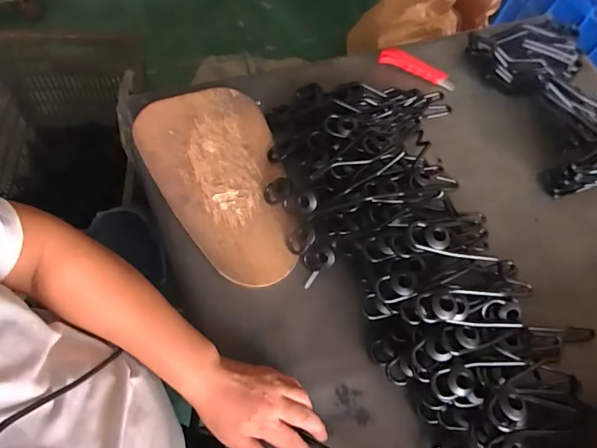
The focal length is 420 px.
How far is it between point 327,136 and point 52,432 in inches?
20.28

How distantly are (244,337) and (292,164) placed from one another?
0.269 meters

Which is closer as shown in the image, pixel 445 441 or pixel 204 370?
pixel 204 370

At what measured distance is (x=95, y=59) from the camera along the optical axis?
3.982ft

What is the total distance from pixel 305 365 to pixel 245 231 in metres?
0.206

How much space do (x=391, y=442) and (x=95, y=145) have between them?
135.3cm

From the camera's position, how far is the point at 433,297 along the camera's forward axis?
0.493 meters

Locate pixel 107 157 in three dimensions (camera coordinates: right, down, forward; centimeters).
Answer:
(-67.7, -23.6, 145.4)

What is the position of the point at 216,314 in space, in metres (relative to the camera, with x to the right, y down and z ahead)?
(-0.115, 0.126, 0.585)

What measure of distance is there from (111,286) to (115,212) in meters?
0.374

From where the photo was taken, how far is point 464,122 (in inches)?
31.14

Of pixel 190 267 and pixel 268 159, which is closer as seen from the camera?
pixel 190 267

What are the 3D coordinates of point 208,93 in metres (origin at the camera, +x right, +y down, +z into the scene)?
(-0.156, -0.226, 0.723)

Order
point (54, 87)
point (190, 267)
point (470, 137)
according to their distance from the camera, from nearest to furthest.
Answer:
point (190, 267), point (470, 137), point (54, 87)

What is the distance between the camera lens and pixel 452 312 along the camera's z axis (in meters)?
0.495

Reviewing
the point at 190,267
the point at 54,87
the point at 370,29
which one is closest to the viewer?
the point at 190,267

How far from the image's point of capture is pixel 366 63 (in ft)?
2.711

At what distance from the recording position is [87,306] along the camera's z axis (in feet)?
1.379

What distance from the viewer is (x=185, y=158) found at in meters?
0.655

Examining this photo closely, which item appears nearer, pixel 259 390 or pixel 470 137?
pixel 259 390

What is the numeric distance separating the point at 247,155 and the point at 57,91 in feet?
3.313

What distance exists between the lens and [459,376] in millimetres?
493

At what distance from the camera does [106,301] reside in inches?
16.69
